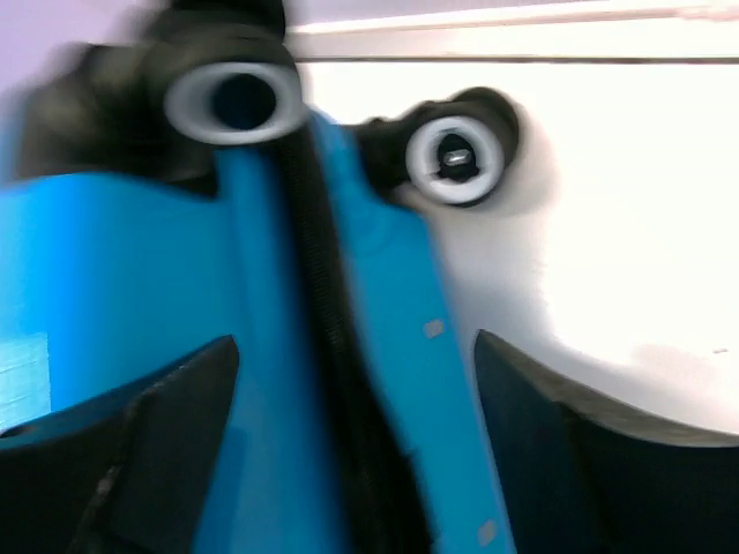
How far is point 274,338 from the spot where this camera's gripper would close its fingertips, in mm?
34

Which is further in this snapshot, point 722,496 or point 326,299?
point 326,299

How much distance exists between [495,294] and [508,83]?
5.76 inches

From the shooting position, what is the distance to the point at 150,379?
98 mm

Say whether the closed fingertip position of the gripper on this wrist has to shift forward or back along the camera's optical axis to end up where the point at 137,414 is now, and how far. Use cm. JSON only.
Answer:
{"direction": "back", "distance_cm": 6.8}

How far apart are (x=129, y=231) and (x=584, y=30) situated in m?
0.280

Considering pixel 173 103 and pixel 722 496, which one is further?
pixel 173 103

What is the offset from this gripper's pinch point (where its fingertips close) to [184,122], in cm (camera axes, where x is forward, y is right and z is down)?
(0.2, -6.2, -7.6)

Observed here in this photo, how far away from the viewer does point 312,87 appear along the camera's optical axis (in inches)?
17.04

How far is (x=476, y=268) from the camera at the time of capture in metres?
0.293

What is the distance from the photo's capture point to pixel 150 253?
13.9 cm

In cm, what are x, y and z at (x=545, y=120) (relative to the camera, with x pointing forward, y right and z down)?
(28.0, 10.5, -10.6)

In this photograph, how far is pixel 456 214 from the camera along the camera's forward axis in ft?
1.008

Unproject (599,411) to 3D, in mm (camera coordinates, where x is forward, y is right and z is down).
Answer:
(79, 39, 22)

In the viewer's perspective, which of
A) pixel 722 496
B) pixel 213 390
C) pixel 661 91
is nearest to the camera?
pixel 722 496

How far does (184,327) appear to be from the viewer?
14.0 cm

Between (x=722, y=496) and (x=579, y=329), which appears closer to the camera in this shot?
(x=722, y=496)

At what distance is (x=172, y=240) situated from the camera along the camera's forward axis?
14.5cm

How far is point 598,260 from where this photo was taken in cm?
25.2

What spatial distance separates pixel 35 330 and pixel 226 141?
0.087 metres

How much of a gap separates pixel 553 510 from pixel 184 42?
16.8cm

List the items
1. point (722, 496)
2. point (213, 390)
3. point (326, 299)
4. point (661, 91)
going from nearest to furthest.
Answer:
point (722, 496) < point (213, 390) < point (326, 299) < point (661, 91)

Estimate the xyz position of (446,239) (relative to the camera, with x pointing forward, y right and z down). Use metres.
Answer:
(0.310, 0.047, -0.033)

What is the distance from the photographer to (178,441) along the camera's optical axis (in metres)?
0.098

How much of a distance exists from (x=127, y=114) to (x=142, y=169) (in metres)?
0.019

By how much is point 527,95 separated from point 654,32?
0.245 ft

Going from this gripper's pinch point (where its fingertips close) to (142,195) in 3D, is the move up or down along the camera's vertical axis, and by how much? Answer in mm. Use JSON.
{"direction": "up", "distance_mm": 49}
